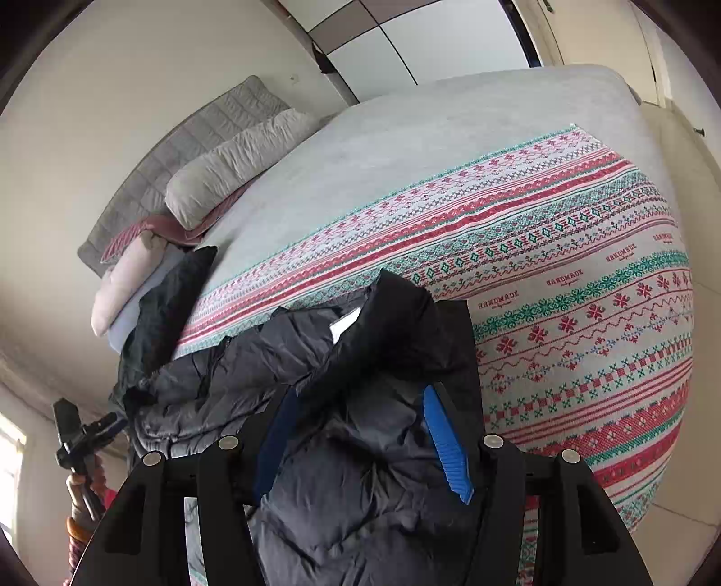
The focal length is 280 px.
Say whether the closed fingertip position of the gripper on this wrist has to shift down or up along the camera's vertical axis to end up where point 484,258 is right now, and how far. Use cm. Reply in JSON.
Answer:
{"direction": "up", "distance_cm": 9.5}

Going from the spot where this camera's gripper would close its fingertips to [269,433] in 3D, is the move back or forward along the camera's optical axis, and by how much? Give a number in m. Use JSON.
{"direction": "back", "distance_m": 0.051}

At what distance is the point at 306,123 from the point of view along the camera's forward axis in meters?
1.23

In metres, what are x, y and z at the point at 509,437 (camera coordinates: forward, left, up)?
(0.164, -0.106, -0.087)

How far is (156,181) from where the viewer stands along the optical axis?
49.37 inches

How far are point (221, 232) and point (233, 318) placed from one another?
70.3 cm

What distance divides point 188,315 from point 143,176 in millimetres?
1341

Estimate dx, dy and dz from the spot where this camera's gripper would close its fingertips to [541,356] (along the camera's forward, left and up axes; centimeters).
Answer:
(5.4, -14.0, 0.4)

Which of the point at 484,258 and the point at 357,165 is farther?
the point at 357,165

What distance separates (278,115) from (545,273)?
1.64 meters

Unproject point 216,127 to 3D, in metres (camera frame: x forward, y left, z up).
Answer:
(1.403, 1.003, 1.291)

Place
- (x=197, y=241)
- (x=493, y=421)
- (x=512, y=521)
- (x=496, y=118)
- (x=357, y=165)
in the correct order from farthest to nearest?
(x=197, y=241) → (x=357, y=165) → (x=496, y=118) → (x=493, y=421) → (x=512, y=521)

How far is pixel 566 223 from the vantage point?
0.23 meters

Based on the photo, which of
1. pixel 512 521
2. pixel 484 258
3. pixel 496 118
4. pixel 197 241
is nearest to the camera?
pixel 512 521

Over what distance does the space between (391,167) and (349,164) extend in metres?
0.19

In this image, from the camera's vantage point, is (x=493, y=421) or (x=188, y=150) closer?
(x=493, y=421)

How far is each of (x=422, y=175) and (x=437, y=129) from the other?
22.4 centimetres

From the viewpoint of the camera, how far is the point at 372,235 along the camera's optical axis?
0.41m

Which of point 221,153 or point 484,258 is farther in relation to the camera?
point 221,153

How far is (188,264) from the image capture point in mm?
742

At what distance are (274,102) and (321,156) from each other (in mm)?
1388

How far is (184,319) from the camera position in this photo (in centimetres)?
68.7

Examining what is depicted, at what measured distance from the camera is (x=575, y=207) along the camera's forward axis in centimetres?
22.7

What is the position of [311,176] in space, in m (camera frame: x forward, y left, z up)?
(0.765, 0.153, 0.421)

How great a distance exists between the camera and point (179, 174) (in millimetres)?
1079

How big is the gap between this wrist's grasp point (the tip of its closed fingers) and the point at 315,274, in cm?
32.4

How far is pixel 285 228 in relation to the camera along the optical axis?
0.62 m
